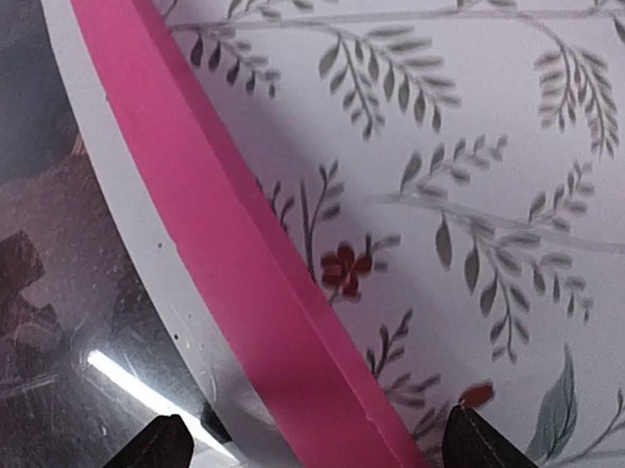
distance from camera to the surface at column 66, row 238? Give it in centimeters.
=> About 12.7 centimeters
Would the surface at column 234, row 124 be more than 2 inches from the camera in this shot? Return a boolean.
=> True
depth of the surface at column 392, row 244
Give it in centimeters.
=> About 10.2 centimeters
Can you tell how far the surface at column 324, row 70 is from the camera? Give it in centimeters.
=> About 10.7 centimeters
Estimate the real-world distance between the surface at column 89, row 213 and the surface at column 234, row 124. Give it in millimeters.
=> About 58 millimeters
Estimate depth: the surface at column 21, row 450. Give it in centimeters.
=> About 13.4 centimeters
